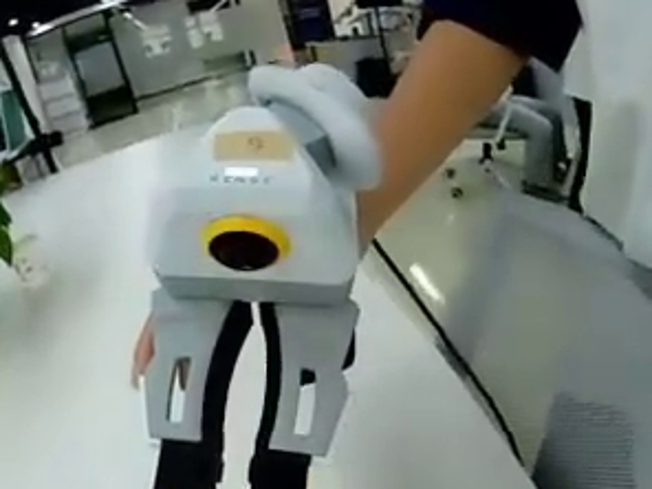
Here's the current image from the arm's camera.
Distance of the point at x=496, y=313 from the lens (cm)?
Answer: It's 41.2 cm away.
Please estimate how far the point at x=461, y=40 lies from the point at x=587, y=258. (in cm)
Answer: About 19.1 cm apart.
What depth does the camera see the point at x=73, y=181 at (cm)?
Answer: Depth: 136.2 cm.
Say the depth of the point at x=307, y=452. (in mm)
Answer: Looks like 156 mm.
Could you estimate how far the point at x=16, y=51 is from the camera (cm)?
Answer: Roughly 485.1 cm.
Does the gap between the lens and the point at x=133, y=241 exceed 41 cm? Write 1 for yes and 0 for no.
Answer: 1
